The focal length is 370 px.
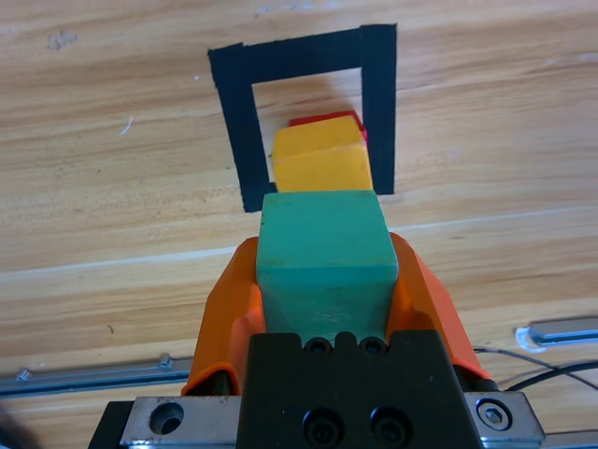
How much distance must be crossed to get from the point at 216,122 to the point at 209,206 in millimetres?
59

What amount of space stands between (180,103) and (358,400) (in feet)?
0.649

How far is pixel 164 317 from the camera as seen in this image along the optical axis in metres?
0.307

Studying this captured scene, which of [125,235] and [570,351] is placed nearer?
[125,235]

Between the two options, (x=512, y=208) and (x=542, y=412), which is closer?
(x=512, y=208)

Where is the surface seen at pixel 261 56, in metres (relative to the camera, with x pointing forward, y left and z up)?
(0.202, 0.020, 0.094)

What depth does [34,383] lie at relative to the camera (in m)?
0.334

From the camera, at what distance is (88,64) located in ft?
0.663

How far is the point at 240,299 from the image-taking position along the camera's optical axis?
0.341ft

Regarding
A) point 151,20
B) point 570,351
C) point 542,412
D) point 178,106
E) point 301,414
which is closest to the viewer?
point 301,414

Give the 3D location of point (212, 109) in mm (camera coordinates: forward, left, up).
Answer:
(217, 51, 69)

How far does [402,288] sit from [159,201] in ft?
0.631

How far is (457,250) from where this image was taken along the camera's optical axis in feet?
0.903

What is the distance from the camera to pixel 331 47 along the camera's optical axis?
200 millimetres

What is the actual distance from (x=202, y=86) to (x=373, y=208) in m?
0.139

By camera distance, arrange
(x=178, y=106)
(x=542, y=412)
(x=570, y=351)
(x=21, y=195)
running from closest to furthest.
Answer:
(x=178, y=106) < (x=21, y=195) < (x=570, y=351) < (x=542, y=412)

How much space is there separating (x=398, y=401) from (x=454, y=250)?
0.763ft

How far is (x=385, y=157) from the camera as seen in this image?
0.769ft

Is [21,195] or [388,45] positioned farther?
[21,195]

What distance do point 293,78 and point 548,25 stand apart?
139mm

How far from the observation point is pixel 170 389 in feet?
1.182

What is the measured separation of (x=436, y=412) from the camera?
63 mm

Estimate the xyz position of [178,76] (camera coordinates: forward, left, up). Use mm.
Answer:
(206, 67, 85)
